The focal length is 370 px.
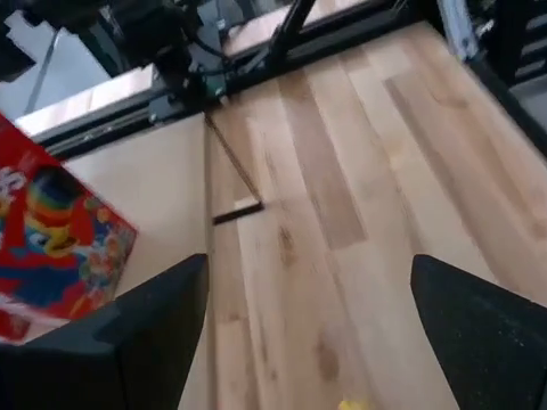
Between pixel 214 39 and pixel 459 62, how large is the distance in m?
0.38

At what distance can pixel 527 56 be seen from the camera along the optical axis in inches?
22.81

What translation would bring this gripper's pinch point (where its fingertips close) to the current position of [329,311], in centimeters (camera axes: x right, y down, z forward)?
(3.9, 7.7, 22.4)

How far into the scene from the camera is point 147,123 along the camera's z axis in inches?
22.77

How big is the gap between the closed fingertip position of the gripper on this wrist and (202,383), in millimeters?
114

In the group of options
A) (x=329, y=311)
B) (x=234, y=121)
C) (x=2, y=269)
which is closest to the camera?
(x=2, y=269)

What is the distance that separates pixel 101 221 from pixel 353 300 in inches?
8.63

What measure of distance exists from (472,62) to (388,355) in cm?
36.0

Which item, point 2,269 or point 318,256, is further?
point 318,256

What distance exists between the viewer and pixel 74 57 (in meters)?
3.13

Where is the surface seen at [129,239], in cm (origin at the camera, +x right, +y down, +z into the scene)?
(-9.7, 2.4, 25.1)

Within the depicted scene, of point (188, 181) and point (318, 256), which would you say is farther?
point (318, 256)

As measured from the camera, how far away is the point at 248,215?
42.5 centimetres

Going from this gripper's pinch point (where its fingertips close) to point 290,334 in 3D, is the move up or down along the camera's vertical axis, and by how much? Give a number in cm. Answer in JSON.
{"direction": "down", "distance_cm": 9.7}

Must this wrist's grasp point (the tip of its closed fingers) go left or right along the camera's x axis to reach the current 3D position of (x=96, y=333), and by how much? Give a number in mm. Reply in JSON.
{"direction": "left", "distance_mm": 42}

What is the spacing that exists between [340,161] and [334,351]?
211 millimetres

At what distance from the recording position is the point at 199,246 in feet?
0.77

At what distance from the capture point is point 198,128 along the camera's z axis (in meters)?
0.30

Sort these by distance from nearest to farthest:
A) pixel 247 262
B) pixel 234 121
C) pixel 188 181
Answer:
pixel 188 181, pixel 247 262, pixel 234 121

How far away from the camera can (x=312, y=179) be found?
42.4 centimetres

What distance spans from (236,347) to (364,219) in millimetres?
176

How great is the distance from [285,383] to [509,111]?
0.36m

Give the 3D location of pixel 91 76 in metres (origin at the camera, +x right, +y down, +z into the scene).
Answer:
(-1.394, -0.983, 2.851)

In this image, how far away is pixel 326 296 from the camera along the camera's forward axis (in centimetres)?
34.2

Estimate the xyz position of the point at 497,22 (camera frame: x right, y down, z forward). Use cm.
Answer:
(32.9, -26.9, 53.2)

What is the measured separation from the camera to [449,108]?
415 millimetres

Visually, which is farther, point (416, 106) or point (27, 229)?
point (416, 106)
